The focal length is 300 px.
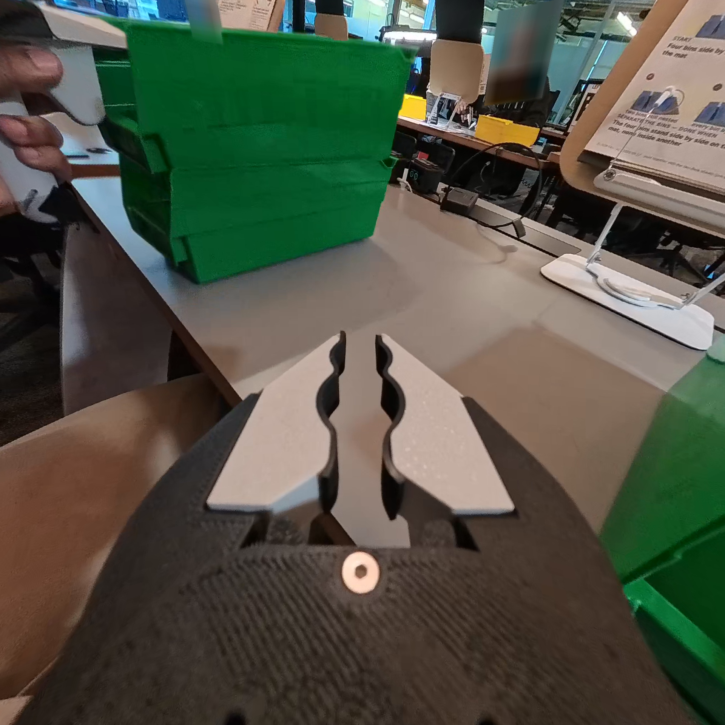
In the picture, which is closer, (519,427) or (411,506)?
(411,506)

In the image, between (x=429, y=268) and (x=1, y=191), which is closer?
(x=1, y=191)

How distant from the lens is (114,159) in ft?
1.62

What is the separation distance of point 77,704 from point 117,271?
0.76m

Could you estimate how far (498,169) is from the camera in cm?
168.8

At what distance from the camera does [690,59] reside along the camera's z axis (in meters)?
0.33

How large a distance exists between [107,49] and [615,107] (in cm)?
51.4

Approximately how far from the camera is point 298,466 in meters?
0.07

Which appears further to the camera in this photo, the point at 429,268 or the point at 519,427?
the point at 429,268

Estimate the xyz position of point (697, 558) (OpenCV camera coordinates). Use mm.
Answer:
(207, 121, 188)

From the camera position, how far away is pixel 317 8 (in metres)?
2.03

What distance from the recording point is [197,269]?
289 millimetres

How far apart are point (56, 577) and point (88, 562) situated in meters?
0.02

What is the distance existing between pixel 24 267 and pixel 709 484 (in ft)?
4.55

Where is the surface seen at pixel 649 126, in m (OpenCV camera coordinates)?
(0.325, -0.268, 0.345)

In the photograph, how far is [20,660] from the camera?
7.39 inches

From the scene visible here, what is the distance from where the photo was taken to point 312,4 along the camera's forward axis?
3486mm

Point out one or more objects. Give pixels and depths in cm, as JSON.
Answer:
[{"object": "white stand", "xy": [627, 313], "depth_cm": 41.4}, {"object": "grey table", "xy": [451, 313], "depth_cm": 34.7}]
